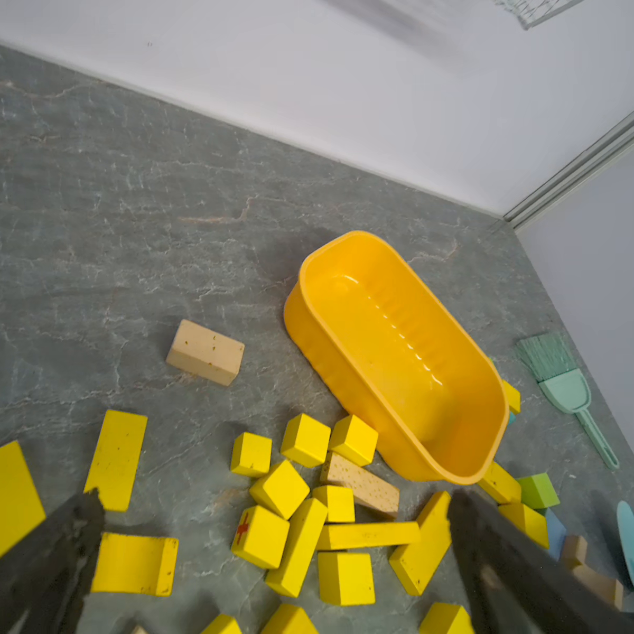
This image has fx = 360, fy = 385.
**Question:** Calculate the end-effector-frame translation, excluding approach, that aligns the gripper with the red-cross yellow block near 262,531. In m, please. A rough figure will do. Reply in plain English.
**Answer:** To center the red-cross yellow block near 262,531 on the tool axis, the gripper moves 0.00 m left and 0.16 m down.

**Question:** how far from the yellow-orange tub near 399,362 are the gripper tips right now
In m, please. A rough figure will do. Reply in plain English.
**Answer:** The straight-line distance between the gripper tips and the yellow-orange tub near 399,362 is 0.37 m.

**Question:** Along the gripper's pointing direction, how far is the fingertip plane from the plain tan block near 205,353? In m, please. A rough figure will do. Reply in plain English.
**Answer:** Only counting the approach direction, the plain tan block near 205,353 is forward of the fingertip plane by 0.19 m.

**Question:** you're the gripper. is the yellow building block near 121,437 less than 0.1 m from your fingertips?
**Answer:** No

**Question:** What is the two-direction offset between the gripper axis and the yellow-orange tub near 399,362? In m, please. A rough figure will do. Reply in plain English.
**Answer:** The in-plane displacement from the gripper axis to the yellow-orange tub near 399,362 amounts to 0.16 m right and 0.15 m down.

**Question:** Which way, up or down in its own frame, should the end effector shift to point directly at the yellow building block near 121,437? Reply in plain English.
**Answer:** To aim directly at the yellow building block near 121,437, the end effector must shift, in its own frame, down.

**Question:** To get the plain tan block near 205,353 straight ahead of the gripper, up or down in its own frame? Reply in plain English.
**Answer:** To aim directly at the plain tan block near 205,353, the end effector must shift, in its own frame, down.

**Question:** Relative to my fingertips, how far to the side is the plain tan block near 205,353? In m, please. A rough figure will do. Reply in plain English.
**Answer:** The left-right offset of the plain tan block near 205,353 with respect to the end effector is 0.05 m left.

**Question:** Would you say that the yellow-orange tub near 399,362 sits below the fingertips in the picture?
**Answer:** No.

